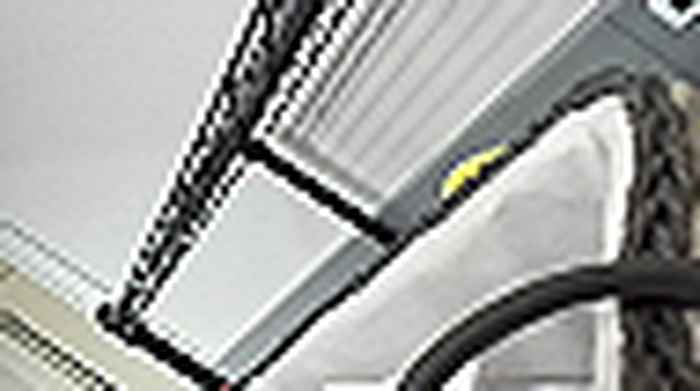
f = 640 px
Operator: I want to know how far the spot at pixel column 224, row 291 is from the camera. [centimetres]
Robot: About 128.9 cm.
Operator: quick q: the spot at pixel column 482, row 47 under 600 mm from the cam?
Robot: No.
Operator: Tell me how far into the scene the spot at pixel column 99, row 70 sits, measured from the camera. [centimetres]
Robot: About 98.9 cm.
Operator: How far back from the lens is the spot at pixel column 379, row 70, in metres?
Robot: About 0.786 m.
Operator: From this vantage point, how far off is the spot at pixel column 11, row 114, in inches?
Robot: About 46.1 in.
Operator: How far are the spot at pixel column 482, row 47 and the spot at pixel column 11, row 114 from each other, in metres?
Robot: About 0.908 m.
